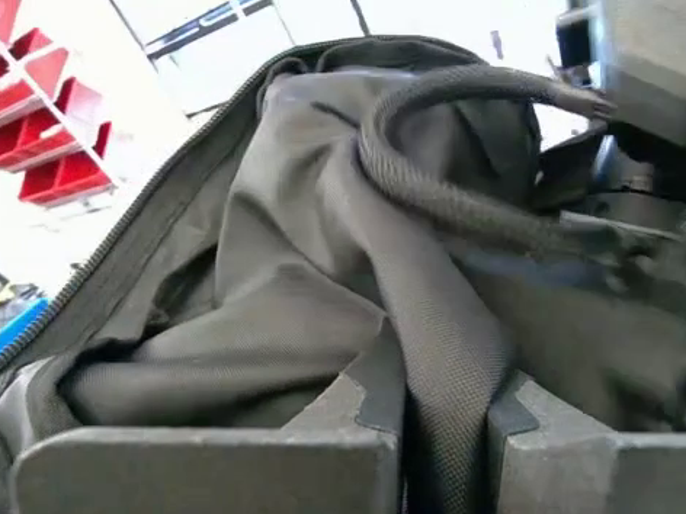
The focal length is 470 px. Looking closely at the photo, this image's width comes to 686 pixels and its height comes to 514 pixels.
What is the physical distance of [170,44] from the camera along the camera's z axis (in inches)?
132.72

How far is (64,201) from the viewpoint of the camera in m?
3.750

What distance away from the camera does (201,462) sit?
0.117 ft

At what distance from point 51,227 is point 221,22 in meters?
2.150

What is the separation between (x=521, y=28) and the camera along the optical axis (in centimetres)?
270.0

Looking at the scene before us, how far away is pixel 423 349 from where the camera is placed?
0.078m

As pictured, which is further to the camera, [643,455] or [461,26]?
[461,26]

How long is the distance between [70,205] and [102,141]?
0.748 meters

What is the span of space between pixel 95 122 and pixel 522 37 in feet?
9.393

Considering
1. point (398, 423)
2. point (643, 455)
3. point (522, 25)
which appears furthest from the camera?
point (522, 25)

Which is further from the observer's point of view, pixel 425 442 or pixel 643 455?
pixel 425 442

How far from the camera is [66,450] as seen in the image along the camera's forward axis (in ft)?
0.118

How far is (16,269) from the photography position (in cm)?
362.9

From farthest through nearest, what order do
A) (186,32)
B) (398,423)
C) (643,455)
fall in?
(186,32), (398,423), (643,455)

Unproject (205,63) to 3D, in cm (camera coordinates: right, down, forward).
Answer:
(-97.0, -138.2, 343.2)

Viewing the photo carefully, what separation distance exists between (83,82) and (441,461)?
3855 millimetres

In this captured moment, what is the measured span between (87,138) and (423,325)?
3758 mm

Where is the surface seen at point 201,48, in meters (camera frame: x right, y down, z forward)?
(-0.982, -1.457, 3.366)

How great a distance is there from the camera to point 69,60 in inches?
126.83

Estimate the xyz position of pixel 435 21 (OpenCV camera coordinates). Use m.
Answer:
(0.567, -1.442, 2.839)

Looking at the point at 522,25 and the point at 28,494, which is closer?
the point at 28,494

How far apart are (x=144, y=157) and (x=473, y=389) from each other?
3941 millimetres

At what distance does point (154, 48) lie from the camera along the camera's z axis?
3.434m
